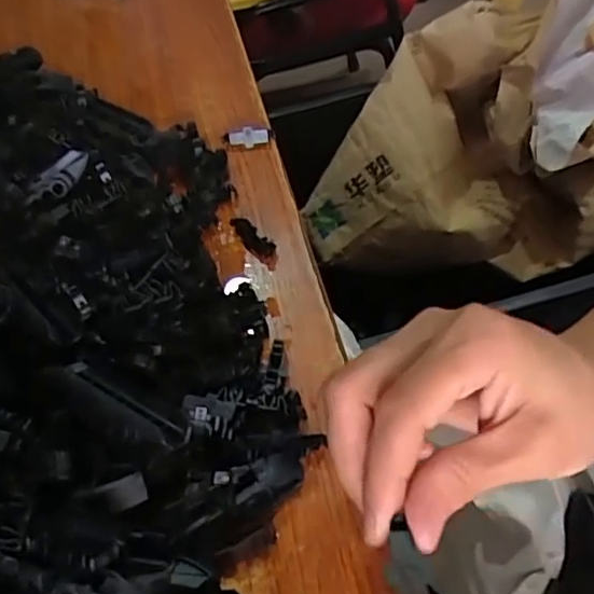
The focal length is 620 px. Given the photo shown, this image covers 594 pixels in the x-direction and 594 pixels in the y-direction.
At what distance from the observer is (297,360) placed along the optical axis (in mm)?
324

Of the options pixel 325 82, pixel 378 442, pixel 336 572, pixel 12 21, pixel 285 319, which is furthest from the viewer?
pixel 325 82

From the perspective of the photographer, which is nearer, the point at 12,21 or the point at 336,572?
the point at 336,572

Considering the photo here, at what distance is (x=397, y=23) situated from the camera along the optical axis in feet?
3.392

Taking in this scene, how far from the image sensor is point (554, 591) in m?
0.384

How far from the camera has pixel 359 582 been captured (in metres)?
0.266

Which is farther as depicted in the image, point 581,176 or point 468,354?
point 581,176

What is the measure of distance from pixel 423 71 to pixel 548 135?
193mm

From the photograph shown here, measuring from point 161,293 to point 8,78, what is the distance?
0.816 ft

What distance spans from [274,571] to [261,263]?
0.549 feet

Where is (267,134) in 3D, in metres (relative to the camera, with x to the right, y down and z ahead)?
(-0.021, -0.111, 0.421)

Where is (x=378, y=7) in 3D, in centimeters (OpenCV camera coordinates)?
(12.3, -45.2, 98.6)

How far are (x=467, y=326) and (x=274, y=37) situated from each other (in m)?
0.818

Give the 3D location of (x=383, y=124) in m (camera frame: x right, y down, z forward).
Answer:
(0.108, -0.223, 0.818)

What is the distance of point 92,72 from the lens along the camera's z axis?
0.484 meters

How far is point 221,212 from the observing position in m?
0.391

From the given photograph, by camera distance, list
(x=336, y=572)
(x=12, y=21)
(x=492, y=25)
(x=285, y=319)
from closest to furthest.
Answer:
(x=336, y=572) < (x=285, y=319) < (x=12, y=21) < (x=492, y=25)

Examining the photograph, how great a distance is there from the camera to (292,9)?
2.980 ft

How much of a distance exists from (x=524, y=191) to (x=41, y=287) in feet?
2.344

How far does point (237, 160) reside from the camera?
417mm

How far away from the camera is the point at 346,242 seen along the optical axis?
84.3 centimetres

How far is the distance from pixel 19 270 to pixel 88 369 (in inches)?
2.94

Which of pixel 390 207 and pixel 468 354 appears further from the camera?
pixel 390 207
